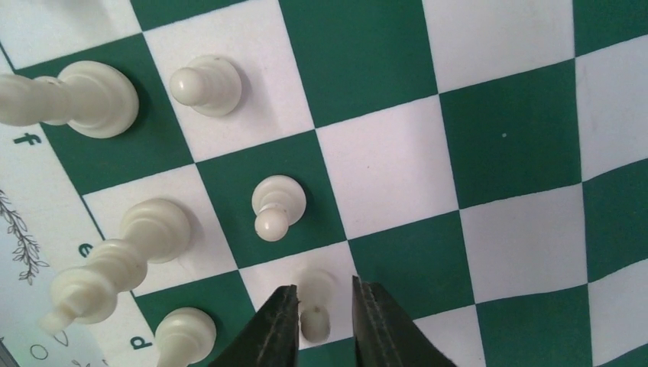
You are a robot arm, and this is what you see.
to get to the board seen at column 497, row 115, which way does the gripper go and how far on each axis
(in cm)

4.8 cm right, 4.9 cm up and 2.5 cm forward

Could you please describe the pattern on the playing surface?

It has a checkered pattern of alternating green and white squares.

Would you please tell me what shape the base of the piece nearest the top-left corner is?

Its base is round.

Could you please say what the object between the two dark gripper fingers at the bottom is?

A white chess piece.

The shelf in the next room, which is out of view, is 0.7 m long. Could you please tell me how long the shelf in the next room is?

0.7 m long.

Sideways distance, fingertips to the pawn seen at column 313, row 305? (in cm)

0.5 cm left

